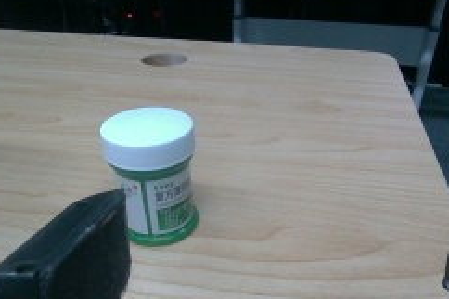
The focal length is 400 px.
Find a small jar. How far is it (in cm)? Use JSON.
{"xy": [149, 132], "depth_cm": 17.2}
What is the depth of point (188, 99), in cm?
34.4
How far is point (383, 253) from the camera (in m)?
0.191
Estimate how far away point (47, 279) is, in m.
0.061
